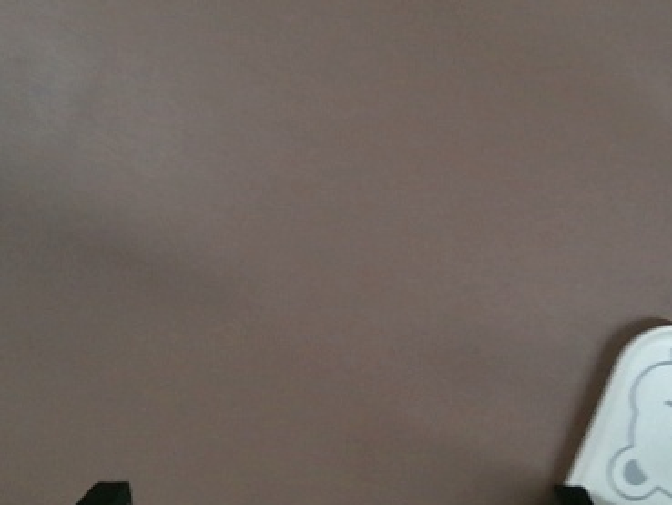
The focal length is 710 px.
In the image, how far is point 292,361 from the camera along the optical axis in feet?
1.298

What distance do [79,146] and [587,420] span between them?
1.057 ft

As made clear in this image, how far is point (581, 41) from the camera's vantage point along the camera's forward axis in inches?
15.27

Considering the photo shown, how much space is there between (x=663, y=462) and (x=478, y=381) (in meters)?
0.116

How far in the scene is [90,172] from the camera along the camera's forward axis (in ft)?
1.304

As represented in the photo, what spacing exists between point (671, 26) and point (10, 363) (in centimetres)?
41.5

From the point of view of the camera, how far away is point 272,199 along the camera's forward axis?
395 millimetres

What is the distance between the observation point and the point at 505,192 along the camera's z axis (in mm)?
391

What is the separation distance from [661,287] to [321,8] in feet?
0.812

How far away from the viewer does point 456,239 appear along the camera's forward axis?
392 mm

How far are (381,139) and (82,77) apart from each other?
0.167m

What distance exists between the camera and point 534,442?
0.392 meters

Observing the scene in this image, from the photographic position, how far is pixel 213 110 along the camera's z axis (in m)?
0.395

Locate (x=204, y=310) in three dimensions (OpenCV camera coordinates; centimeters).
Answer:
(-7.2, 3.2, 39.7)

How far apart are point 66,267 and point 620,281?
0.309 meters

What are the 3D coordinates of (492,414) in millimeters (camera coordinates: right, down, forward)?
(89, 92, 393)

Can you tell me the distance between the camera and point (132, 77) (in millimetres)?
396

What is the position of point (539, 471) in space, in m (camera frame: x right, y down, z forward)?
(0.116, 0.124, 0.393)
